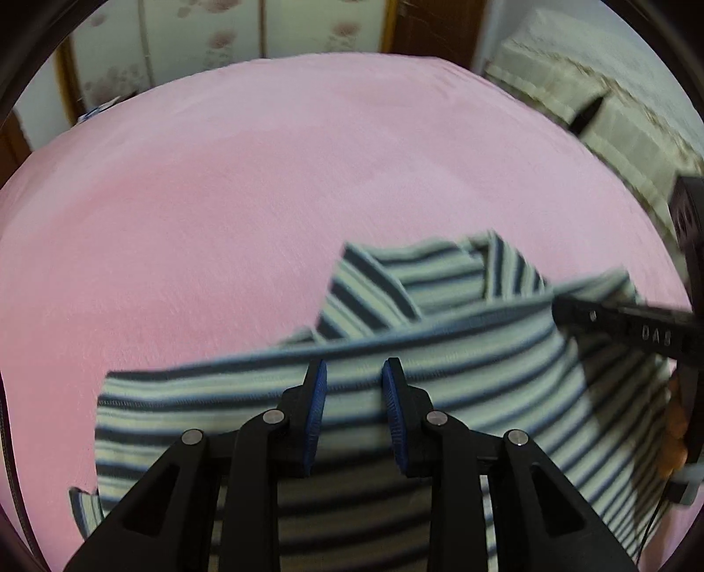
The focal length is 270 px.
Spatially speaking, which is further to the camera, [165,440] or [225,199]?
[225,199]

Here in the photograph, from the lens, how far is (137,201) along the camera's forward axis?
15.4 centimetres

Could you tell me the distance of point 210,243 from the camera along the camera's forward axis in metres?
0.136

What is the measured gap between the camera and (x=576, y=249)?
16.4 centimetres

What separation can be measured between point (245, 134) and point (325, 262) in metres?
0.177

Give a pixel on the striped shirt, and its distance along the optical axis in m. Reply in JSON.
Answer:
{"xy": [440, 374], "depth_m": 0.112}

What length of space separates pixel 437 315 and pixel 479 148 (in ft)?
0.708

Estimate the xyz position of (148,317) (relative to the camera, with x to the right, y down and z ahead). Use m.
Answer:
(-0.104, 0.010, 0.109)

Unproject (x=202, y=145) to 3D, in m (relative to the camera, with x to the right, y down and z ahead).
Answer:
(-0.141, -0.143, 0.196)

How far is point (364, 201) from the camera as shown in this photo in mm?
161

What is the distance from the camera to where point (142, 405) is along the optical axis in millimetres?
90

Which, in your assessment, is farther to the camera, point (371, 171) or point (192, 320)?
point (371, 171)

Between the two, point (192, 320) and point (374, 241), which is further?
point (374, 241)

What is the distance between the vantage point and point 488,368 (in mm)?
114

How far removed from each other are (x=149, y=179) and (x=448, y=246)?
9.60 inches

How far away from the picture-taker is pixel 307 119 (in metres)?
0.228

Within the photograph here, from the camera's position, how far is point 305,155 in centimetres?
18.7

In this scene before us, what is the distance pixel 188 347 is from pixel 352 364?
7.5cm
